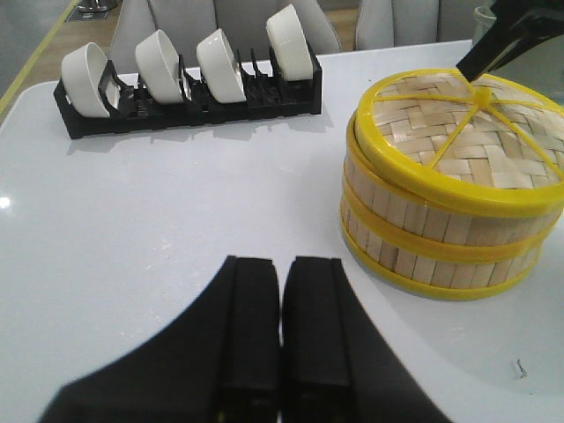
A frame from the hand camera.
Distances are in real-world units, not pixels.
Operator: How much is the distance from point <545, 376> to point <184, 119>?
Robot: 57.0 cm
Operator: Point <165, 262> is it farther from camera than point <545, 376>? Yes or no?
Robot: yes
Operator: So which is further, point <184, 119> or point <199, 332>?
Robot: point <184, 119>
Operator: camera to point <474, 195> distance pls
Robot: 34.8 cm
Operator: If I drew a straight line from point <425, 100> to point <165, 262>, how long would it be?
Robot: 32.4 cm
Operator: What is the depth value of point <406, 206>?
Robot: 38.3 cm
